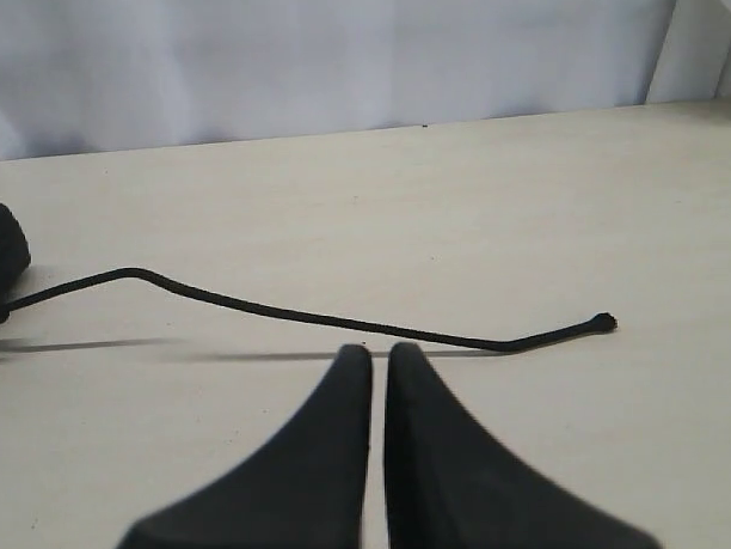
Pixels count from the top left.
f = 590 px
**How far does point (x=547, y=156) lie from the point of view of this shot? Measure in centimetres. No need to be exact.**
63 centimetres

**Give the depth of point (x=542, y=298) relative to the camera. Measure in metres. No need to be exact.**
0.44 metres

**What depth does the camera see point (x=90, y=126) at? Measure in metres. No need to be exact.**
0.68 metres

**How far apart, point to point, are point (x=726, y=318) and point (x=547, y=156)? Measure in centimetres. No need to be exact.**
27 centimetres

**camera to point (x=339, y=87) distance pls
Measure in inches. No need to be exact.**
27 inches

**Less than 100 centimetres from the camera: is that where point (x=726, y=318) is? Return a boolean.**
true

